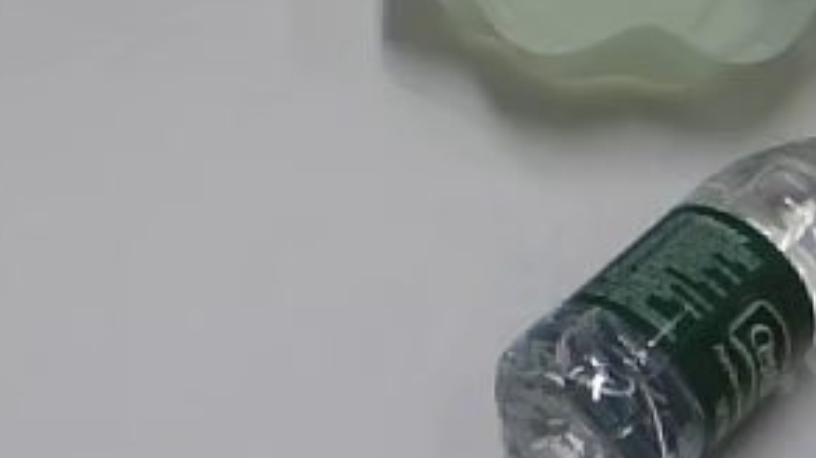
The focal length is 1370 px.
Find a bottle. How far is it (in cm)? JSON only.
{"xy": [705, 314], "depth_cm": 37.3}
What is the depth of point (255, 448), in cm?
41.2
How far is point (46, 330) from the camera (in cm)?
44.4
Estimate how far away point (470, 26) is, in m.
0.51
